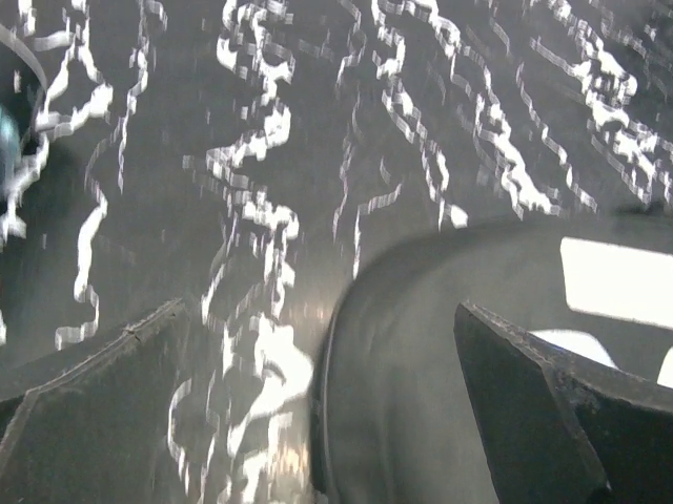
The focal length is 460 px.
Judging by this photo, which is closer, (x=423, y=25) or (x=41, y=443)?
(x=41, y=443)

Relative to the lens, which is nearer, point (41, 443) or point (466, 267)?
point (41, 443)

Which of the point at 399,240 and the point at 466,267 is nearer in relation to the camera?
the point at 466,267

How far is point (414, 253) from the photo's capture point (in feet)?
0.73

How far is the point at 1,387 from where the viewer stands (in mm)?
76

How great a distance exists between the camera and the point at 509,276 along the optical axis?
213 mm

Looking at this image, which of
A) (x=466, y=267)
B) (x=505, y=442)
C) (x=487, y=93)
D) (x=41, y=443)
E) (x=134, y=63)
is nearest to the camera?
(x=41, y=443)

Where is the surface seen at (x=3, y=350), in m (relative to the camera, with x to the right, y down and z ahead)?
(-0.140, 0.041, 0.187)

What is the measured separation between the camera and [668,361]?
8.07 inches

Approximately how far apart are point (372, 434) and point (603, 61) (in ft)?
1.22

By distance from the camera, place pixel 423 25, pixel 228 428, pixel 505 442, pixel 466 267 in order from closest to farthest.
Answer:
pixel 505 442 → pixel 228 428 → pixel 466 267 → pixel 423 25

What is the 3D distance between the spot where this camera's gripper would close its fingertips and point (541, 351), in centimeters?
7.0

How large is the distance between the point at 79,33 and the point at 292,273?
226mm

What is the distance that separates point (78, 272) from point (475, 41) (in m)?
0.33

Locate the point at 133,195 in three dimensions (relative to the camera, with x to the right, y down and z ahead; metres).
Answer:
(-0.107, -0.030, 0.237)

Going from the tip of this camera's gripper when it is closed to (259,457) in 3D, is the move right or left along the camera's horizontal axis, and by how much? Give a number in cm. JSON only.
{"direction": "left", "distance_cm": 2.6}

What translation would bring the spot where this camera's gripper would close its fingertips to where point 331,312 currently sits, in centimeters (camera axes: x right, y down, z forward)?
(0.3, 1.0, 7.2)

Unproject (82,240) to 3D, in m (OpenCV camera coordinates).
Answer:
(-0.124, -0.005, 0.219)

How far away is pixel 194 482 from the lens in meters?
0.17

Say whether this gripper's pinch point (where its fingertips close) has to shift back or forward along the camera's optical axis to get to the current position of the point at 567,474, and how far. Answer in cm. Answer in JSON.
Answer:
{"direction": "back", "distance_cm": 6.7}

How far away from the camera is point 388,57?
0.34m

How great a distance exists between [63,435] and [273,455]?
0.388 ft

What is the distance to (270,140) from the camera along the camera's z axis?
27.4 cm

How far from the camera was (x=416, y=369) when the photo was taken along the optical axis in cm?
18.6

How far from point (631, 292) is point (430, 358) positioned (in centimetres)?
10.8

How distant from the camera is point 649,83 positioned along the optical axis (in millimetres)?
375

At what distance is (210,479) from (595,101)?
0.36m
